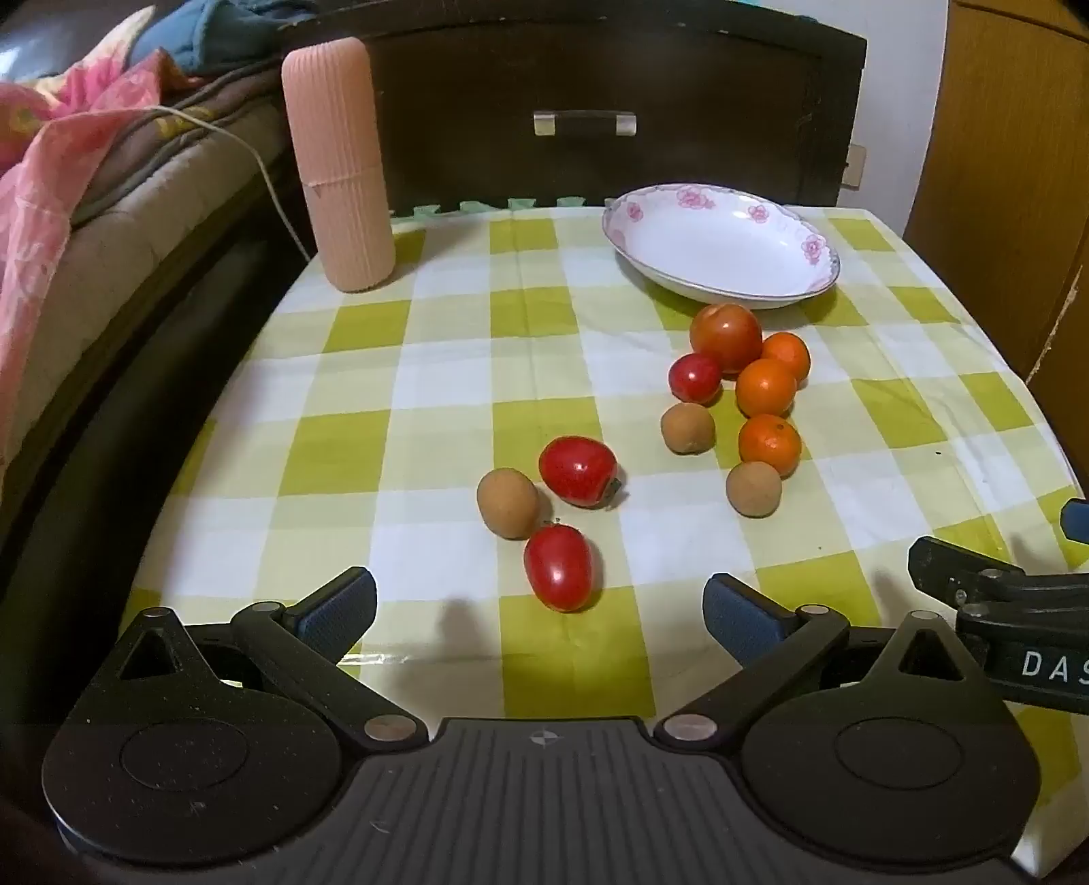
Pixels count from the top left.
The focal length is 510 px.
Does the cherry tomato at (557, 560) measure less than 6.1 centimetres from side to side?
yes

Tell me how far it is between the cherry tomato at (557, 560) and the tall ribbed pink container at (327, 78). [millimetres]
308 millimetres

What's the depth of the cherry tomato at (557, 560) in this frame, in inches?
7.5 inches

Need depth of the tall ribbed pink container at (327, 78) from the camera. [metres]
0.226 metres

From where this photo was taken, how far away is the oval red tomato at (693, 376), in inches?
10.4 inches

